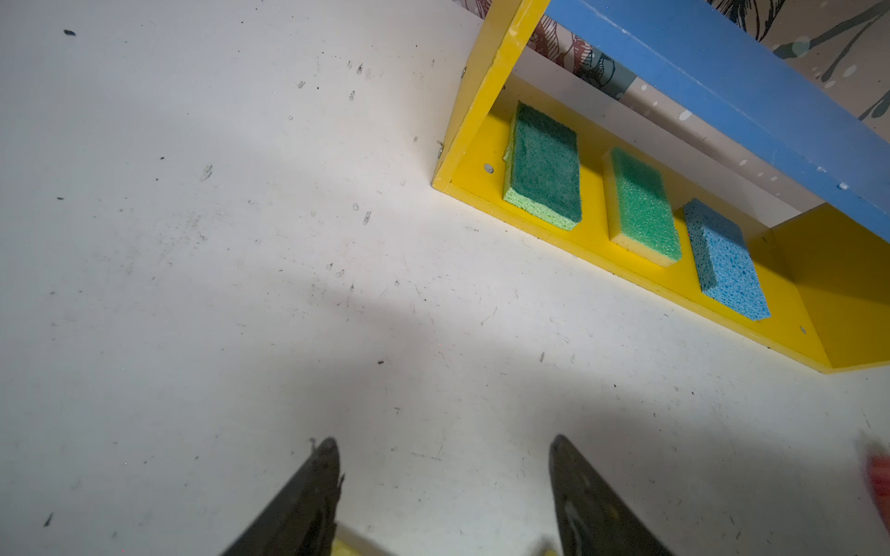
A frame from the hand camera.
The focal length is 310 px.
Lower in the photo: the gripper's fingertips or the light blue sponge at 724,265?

the gripper's fingertips

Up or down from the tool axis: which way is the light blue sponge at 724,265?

down

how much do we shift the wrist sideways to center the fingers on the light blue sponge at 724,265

right: 0.300 metres

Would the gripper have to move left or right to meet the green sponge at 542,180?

right

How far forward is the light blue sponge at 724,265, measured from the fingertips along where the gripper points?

about 0.237 metres

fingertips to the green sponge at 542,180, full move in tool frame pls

right: 0.085 metres, then up: 0.033 metres, then forward: 0.208 metres

